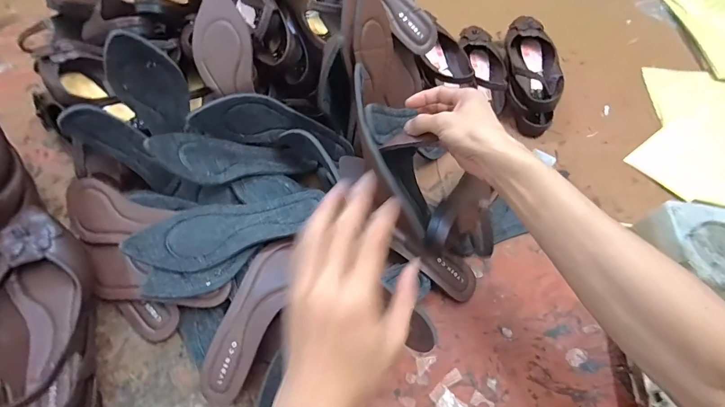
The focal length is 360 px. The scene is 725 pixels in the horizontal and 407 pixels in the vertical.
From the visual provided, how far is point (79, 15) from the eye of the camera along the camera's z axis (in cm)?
67.9

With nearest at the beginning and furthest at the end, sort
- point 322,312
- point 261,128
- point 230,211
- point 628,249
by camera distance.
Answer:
point 322,312 → point 628,249 → point 230,211 → point 261,128

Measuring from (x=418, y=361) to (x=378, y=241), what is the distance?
0.257 metres

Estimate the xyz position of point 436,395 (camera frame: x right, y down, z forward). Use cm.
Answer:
(9.0, 23.3, 43.8)

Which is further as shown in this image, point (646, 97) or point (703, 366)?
point (646, 97)

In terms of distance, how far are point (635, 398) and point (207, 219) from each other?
1.877 ft

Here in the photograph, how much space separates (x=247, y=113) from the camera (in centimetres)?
52.3

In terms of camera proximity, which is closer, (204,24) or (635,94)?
(204,24)

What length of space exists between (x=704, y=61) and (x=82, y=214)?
120.7 cm

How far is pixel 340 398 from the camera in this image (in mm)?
257

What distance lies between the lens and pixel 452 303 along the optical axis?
0.495m

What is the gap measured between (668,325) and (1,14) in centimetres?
149.7

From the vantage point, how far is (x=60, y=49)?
58.4 cm

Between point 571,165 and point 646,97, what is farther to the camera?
point 646,97

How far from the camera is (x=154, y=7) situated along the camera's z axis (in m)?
0.595

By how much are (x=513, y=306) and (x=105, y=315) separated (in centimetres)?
55.4

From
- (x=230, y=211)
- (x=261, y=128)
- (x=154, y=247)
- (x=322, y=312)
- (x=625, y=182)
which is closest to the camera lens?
(x=322, y=312)

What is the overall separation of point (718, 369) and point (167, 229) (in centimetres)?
54.8

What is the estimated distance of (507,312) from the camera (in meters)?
0.488

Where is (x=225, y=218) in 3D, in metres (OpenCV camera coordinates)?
(-0.186, 0.021, 0.489)

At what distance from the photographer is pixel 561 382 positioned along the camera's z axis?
1.467 ft

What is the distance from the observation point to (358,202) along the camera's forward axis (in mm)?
297

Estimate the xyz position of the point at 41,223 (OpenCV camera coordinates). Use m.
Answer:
(-0.405, 0.026, 0.456)
